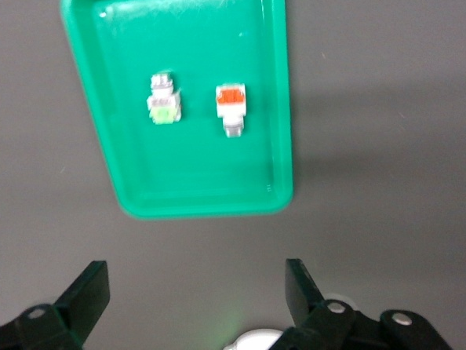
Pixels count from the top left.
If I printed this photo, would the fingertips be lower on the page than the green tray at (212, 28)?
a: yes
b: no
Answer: a
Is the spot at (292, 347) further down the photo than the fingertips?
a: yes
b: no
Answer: a
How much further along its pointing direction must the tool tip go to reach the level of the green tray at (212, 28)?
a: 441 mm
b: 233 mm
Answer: b
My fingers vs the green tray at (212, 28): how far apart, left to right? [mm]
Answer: Right: 3 mm.
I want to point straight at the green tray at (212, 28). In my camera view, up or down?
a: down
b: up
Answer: b
